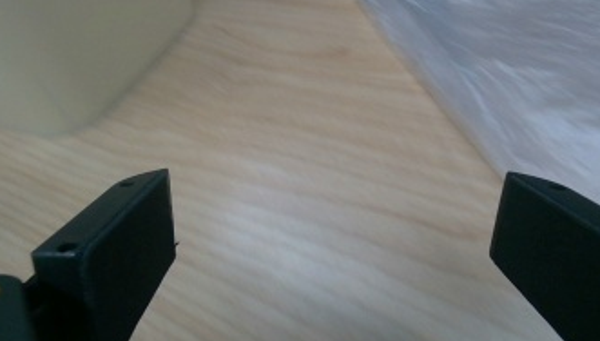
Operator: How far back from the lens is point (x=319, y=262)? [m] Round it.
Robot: The depth is 0.14 m.
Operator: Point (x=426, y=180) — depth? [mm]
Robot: 164 mm from the camera.
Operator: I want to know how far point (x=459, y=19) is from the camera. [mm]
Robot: Roughly 238 mm from the viewpoint.
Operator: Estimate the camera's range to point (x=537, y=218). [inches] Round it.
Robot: 3 in, roughly.
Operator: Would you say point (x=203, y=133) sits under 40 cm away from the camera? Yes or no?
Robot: Yes
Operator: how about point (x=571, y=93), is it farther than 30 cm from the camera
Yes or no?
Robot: No
